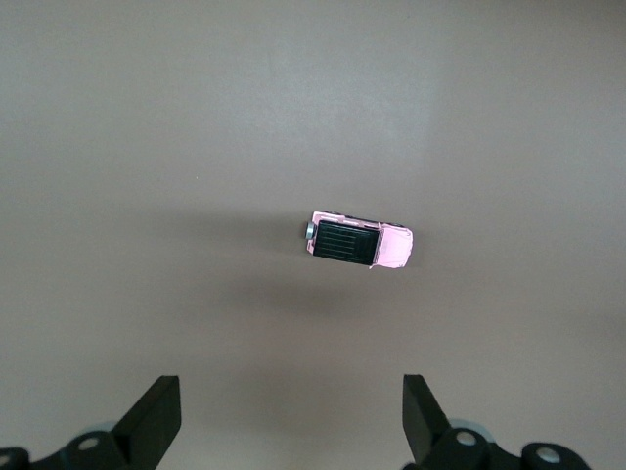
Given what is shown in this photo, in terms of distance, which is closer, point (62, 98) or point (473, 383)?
point (62, 98)

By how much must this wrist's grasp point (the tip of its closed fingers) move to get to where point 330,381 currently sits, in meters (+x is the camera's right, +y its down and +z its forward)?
(0.030, 0.132, 0.353)

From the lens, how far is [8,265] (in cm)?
47.5

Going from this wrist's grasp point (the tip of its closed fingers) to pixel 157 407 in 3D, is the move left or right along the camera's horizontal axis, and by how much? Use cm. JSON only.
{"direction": "left", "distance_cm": 4.4}

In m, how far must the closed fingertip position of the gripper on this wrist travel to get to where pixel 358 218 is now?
0.320

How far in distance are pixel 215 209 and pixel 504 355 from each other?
1.419 feet

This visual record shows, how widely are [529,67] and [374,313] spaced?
353 mm

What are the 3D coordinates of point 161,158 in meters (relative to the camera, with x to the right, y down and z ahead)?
(-0.185, -0.097, 0.454)

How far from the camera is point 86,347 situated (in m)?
0.499

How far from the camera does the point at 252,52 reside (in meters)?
0.432

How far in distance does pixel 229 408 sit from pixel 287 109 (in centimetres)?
40.4

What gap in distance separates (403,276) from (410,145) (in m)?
0.165

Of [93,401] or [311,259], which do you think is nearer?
[311,259]

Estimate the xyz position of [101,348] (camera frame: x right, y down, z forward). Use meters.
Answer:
(-0.286, 0.145, 0.500)

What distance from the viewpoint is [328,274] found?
1.603 ft

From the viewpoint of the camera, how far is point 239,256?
1.575 ft

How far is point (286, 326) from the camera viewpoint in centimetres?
50.0

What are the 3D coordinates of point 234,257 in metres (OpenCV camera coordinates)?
(-0.103, 0.022, 0.480)

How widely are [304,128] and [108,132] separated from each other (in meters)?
0.233

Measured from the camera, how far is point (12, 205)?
1.510 ft

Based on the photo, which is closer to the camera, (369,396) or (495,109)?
(495,109)

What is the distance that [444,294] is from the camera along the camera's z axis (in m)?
0.497

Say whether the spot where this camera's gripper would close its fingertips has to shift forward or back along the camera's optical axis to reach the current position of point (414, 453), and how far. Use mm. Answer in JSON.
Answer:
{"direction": "back", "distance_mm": 30}

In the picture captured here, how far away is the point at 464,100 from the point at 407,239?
179mm

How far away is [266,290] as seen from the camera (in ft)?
1.607
